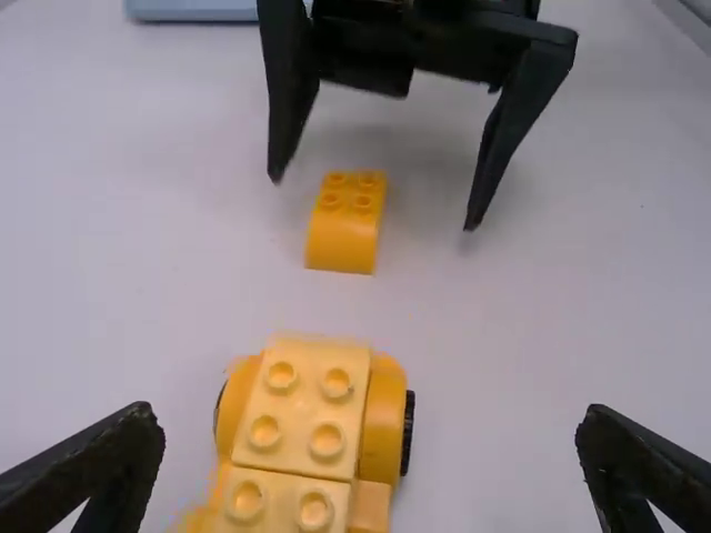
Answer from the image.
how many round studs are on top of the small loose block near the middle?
there are four studs on it.
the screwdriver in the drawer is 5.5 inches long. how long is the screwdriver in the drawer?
5.5 inches
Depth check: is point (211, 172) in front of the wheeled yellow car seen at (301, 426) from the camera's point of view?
No.
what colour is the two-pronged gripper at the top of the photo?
it's black.
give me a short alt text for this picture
toy bricks on a table near robot grippers
